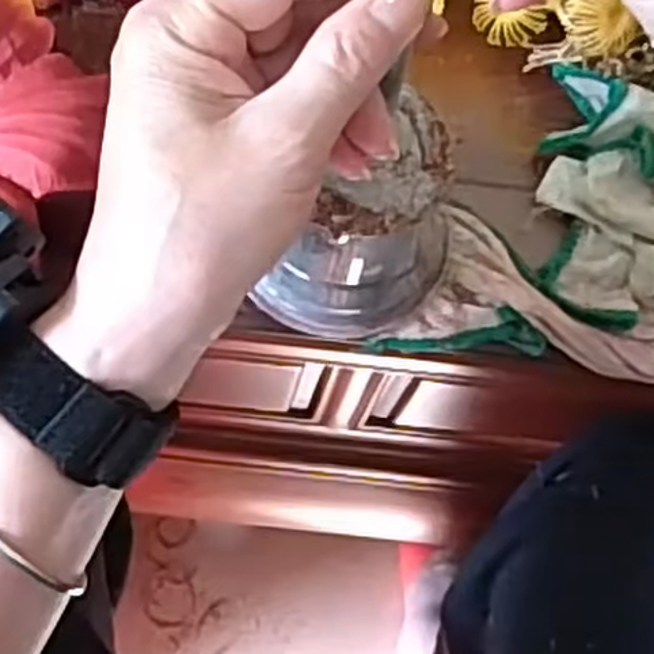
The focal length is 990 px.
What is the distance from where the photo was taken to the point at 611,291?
1.324ft

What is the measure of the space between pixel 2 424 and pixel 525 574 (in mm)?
293

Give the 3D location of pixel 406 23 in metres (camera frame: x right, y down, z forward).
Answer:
(0.022, -0.083, 0.267)

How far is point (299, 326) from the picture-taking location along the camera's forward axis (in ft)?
1.275

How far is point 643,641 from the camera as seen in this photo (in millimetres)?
429

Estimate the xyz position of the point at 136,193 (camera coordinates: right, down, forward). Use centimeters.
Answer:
(-4.9, -3.5, 25.3)

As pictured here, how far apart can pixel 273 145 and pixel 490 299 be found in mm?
165

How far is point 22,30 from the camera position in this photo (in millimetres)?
360

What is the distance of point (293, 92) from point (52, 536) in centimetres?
13.4

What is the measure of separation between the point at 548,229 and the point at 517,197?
0.019 metres

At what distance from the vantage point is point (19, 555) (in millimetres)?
260

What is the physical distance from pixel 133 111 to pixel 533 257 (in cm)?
21.2

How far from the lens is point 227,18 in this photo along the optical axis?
25.7 cm

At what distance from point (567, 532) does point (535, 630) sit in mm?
44

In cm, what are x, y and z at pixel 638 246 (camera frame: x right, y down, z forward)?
(12.3, -3.4, 41.4)

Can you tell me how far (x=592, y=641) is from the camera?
442mm

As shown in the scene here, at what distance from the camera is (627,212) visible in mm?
414

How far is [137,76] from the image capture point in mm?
254
